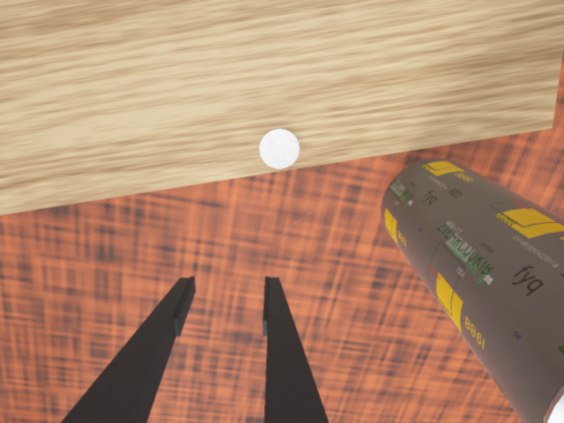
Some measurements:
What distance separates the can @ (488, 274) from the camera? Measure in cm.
I'd estimate 10.8 cm.
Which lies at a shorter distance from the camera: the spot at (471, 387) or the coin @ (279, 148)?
The coin @ (279, 148) is closer to the camera.
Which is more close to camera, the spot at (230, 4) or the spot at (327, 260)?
The spot at (230, 4).
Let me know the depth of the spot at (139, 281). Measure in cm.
The depth is 21.2 cm.
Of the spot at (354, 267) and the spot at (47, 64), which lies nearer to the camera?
The spot at (47, 64), by the look of it.
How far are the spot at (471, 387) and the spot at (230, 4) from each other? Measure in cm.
Approximately 28.8 cm.
